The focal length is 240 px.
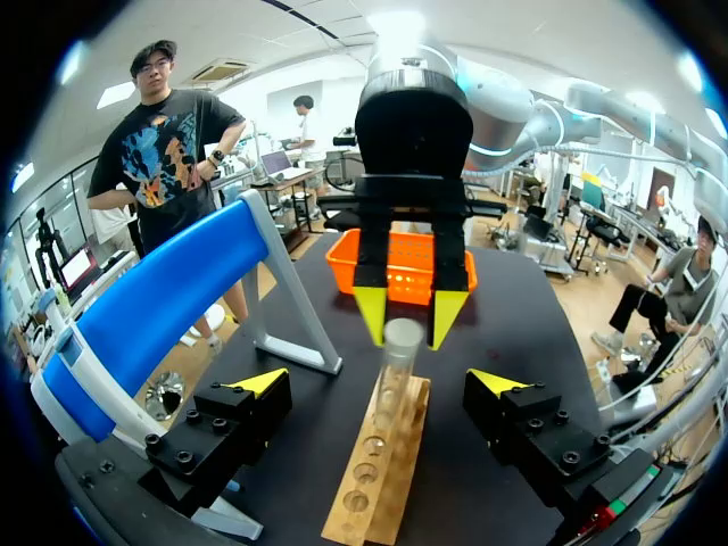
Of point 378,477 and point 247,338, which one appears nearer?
point 378,477

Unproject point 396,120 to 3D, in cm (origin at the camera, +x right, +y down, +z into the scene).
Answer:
(1.1, -8.5, 10.4)

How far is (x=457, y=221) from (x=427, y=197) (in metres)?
0.03

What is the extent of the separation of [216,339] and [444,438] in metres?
1.62

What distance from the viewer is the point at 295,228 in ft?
8.33

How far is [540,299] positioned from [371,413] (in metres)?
0.49

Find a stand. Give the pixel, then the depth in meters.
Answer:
(172, 296), 0.139 meters

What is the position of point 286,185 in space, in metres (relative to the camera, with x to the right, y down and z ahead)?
(-0.702, -0.776, 1.703)

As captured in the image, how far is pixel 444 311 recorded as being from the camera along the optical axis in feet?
0.46

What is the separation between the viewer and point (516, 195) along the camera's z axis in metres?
3.89

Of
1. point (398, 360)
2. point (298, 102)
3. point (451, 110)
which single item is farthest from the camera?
point (298, 102)

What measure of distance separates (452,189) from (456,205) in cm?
1.2

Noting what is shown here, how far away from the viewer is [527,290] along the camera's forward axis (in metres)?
0.51

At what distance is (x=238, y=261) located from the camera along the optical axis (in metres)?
0.20

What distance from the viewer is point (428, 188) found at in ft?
0.49

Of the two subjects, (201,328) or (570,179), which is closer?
(201,328)

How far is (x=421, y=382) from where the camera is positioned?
12.67 inches

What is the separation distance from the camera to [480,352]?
1.239ft
